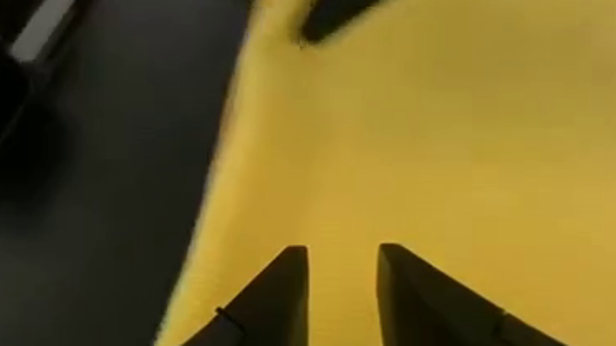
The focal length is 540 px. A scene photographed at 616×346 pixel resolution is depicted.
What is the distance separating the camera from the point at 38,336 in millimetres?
148

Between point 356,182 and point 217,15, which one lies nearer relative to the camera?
point 356,182

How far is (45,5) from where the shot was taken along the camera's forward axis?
0.727 ft

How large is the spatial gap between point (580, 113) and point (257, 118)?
101 mm

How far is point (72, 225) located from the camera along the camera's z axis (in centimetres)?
16.8

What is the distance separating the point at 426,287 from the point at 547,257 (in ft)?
0.24

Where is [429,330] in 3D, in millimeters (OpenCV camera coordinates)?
(17, 22, 77)

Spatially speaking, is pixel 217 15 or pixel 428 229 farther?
pixel 217 15

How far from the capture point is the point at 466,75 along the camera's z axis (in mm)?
180

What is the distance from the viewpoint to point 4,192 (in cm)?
17.9

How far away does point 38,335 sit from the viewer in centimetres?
14.8

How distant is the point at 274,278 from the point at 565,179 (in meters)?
0.10

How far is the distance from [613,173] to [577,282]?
0.120 feet

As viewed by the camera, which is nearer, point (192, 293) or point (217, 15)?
point (192, 293)

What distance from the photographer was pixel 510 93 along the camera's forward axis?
0.569 ft

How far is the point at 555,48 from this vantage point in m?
0.18

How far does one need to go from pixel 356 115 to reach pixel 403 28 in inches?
1.67

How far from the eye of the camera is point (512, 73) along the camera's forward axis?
0.18 meters

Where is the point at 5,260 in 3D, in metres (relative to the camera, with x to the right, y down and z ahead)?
(-0.094, 0.027, 0.163)

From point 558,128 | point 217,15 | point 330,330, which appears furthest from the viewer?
point 217,15

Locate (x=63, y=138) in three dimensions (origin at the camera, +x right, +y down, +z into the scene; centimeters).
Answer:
(-8.8, -1.3, 19.0)

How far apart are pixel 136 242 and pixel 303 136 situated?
6.1cm

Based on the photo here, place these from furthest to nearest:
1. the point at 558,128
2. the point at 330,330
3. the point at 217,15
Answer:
the point at 217,15 > the point at 558,128 > the point at 330,330
